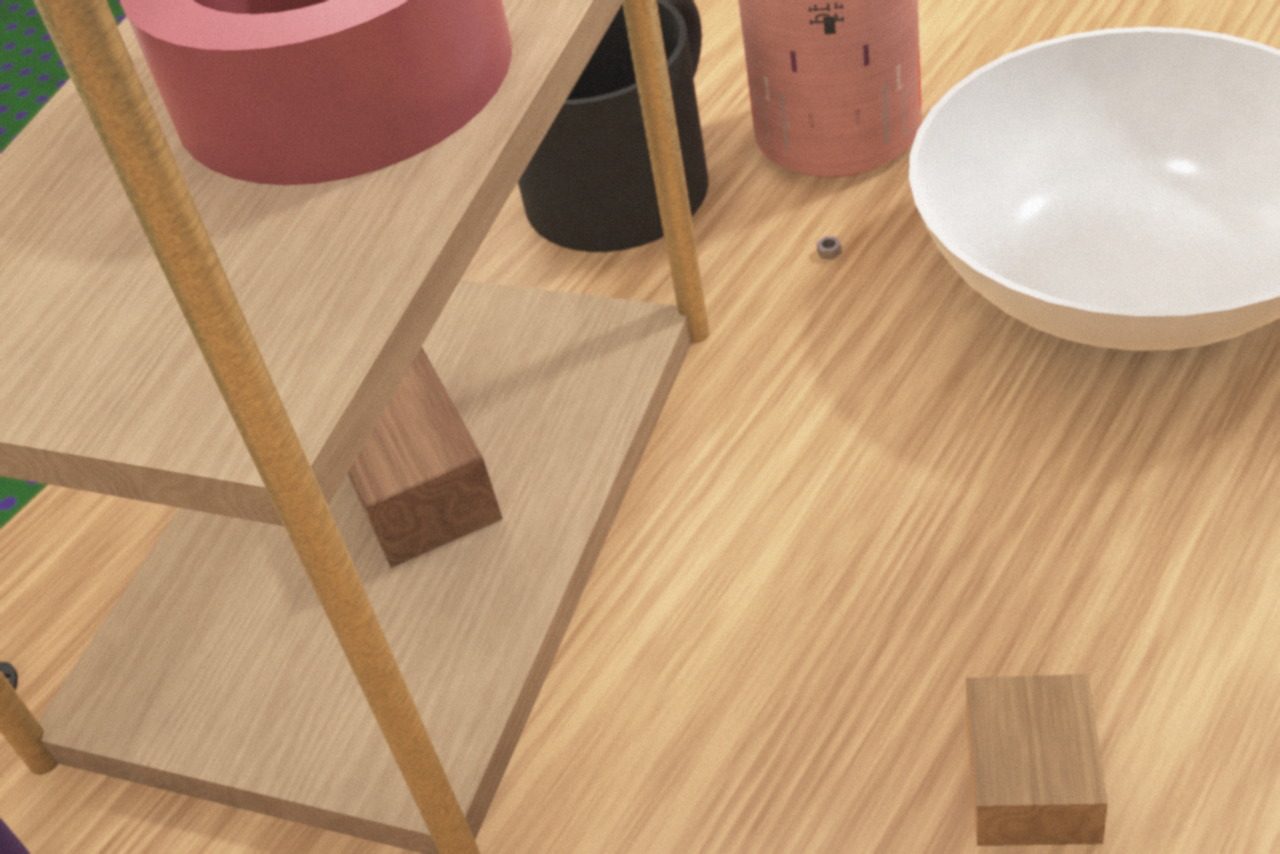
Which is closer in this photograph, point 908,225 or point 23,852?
point 23,852

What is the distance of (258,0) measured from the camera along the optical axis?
53.6 centimetres

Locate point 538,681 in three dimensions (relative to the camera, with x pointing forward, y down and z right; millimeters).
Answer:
(574, 90, -36)

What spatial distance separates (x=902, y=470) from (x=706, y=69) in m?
0.292

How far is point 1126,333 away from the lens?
0.593 metres

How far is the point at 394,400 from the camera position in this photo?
2.021 ft

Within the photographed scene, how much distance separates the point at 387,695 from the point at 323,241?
5.16 inches

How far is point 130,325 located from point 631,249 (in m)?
0.318

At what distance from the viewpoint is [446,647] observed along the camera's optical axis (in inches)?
22.72

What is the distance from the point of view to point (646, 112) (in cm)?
60.5

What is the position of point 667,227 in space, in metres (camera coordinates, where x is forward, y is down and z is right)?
(0.644, -0.079, 0.011)

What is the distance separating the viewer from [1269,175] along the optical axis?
0.679m

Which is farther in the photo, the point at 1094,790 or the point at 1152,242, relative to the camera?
the point at 1152,242

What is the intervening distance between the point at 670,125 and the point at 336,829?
0.280 meters

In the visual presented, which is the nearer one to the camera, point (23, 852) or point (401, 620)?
point (23, 852)

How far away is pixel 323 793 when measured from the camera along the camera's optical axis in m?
0.543

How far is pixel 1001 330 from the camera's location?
0.666 m

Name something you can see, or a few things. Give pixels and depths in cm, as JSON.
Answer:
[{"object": "bowl", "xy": [1113, 186], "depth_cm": 70.9}]
